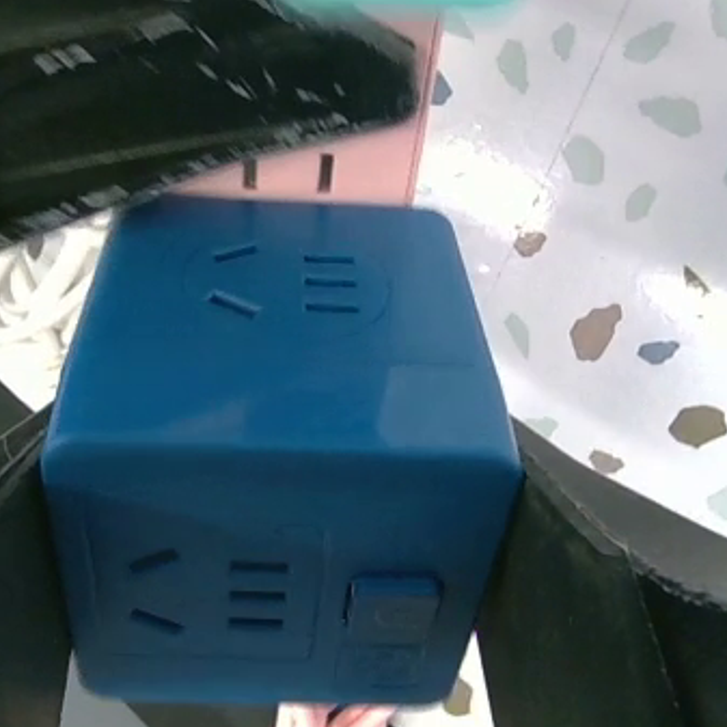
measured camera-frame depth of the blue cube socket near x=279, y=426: 10.3 centimeters.
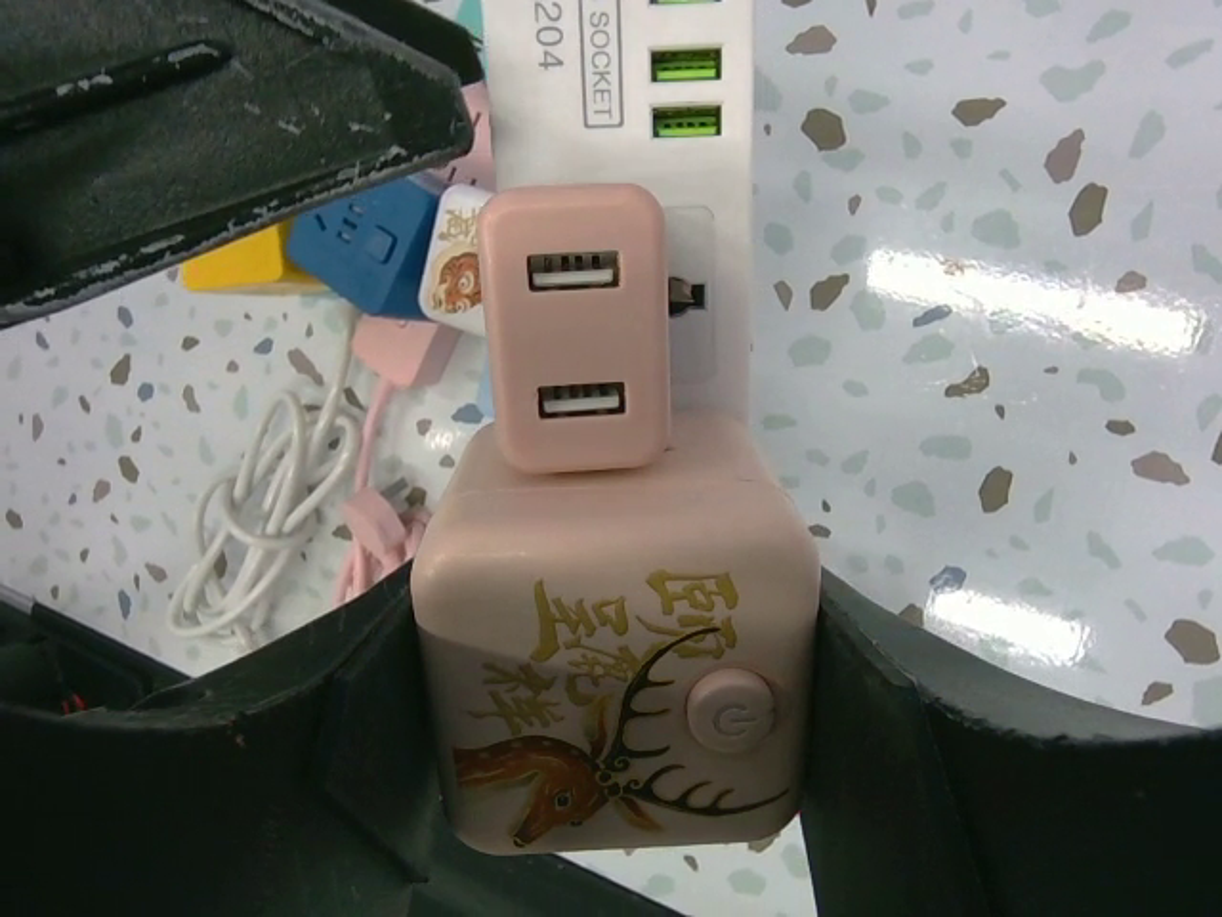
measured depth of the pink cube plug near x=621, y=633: 10.3 centimeters.
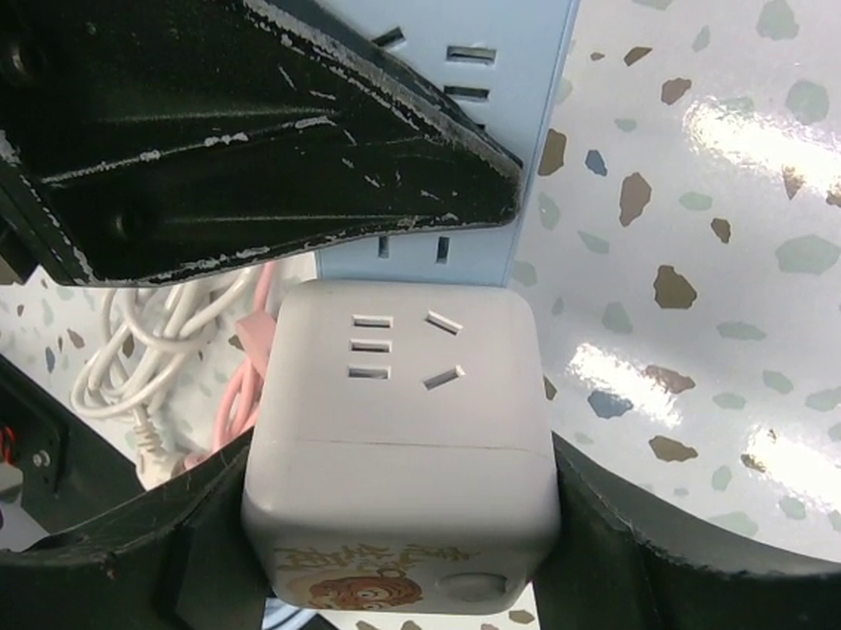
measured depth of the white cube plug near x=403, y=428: 10.4 centimeters.
